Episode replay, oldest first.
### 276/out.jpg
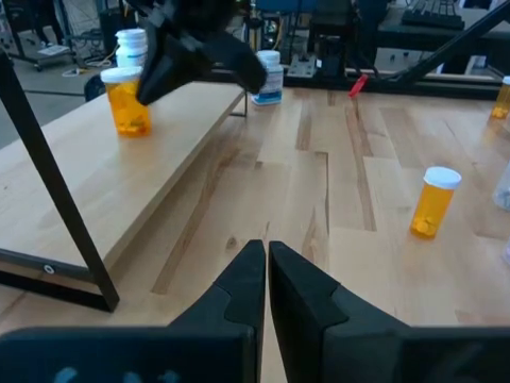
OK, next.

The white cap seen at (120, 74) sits 16.1 inches from the camera.
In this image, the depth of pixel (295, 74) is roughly 30.6 inches.
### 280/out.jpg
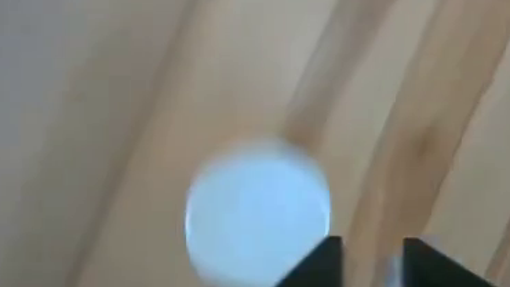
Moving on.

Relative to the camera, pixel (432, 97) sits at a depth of 10.3 inches.
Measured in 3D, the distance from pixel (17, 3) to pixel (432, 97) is 8.9 inches.
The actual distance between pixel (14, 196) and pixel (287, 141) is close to 5.9 inches.
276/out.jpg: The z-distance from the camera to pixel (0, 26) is 130.2 inches.
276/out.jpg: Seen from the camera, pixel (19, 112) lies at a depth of 5.9 inches.
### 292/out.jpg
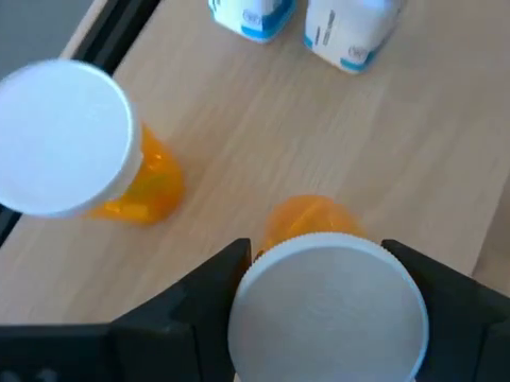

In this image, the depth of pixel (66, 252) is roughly 7.5 inches.
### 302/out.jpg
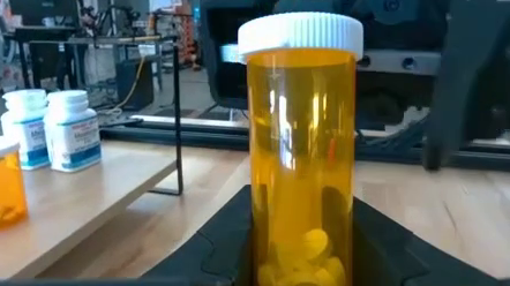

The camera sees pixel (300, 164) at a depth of 3.0 inches.
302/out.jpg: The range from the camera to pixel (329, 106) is 3.1 inches.
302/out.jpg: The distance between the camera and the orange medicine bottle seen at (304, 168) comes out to 3.0 inches.
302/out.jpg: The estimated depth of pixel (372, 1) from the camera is 6.5 inches.
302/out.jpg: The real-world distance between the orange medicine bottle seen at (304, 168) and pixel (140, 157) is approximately 18.2 inches.
